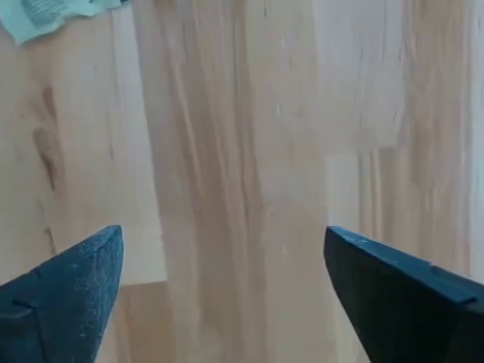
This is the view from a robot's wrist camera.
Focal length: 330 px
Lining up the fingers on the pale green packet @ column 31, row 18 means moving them 88 millimeters left and 75 millimeters up.
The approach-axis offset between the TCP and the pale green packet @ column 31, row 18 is 74 millimeters.
